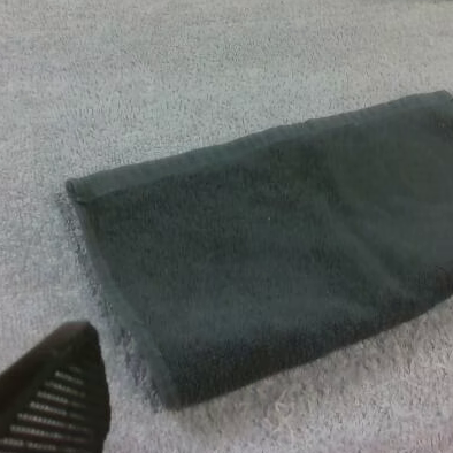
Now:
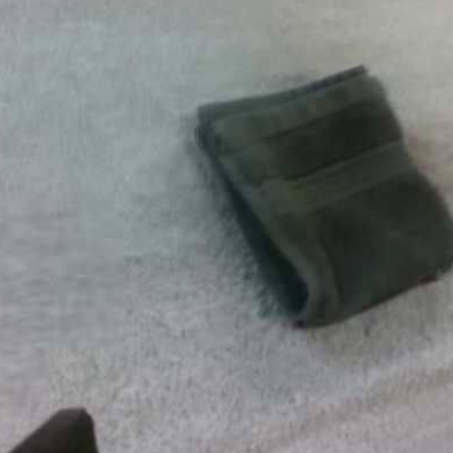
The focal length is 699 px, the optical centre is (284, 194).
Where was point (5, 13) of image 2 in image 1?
[177, 62]
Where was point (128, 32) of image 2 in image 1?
[280, 73]
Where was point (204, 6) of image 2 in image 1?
[348, 46]
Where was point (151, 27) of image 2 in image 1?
[300, 67]
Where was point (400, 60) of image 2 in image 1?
out of view
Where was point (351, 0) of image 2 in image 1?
out of view
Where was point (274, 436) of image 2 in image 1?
out of view
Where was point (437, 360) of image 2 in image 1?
out of view
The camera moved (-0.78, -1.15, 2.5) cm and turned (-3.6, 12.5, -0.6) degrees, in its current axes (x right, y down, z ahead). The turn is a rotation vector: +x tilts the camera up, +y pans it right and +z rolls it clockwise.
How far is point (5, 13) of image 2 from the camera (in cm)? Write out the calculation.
Match in image 1: (177, 62)
Lens distortion: small
Corrected for the turn = (177, 62) rotated by (3.6, -12.5, 0.6) degrees = (12, 4)
Shift in y = 4 - 13 = -9 px, too small to triangulate
Depth by eye ~ 33.2 cm
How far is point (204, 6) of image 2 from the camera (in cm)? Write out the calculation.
Match in image 1: (348, 46)
Lens distortion: small
Corrected for the turn = (348, 46) rotated by (3.6, -12.5, 0.6) degrees = (196, -1)
Shift in x = 196 - 204 = -8 px, too small to triangulate
Depth by eye ~ 39.3 cm
